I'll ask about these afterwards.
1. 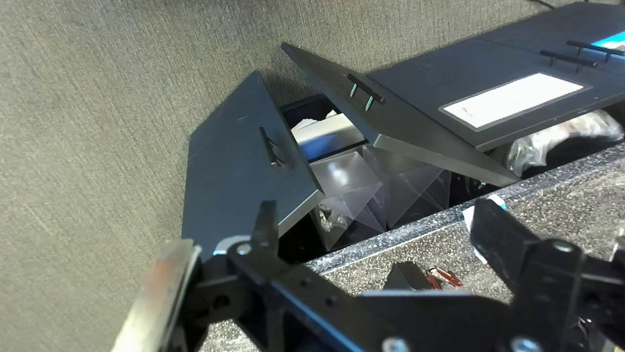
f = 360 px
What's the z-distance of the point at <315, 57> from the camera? 105.7 cm
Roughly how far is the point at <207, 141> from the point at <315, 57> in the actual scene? 39.7 cm
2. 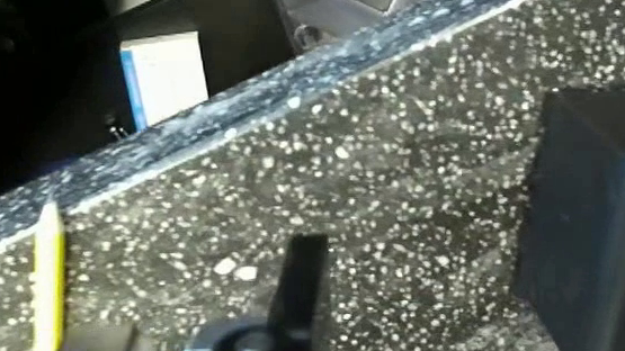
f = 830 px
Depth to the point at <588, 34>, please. 25.1 cm
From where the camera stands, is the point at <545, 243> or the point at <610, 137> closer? The point at <610, 137>
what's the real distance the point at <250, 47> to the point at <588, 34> 40.3 cm
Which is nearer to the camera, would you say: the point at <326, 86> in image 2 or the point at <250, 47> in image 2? The point at <326, 86> in image 2
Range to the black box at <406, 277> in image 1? 54.4 cm
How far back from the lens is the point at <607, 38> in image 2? 25.2 cm
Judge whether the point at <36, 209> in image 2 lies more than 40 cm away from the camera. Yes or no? No
